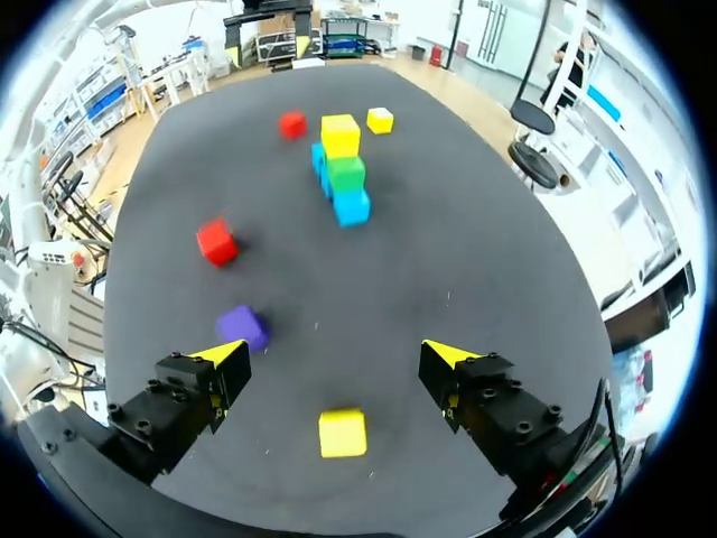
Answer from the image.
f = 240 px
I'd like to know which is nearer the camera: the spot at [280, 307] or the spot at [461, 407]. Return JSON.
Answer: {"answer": "spot at [461, 407]"}
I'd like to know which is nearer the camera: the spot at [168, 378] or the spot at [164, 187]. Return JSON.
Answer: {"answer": "spot at [168, 378]"}
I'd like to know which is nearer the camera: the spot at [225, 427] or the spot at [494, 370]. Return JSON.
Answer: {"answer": "spot at [494, 370]"}
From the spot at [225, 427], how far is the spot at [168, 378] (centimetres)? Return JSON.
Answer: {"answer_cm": 15.1}
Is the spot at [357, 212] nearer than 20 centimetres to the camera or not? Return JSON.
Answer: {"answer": false}
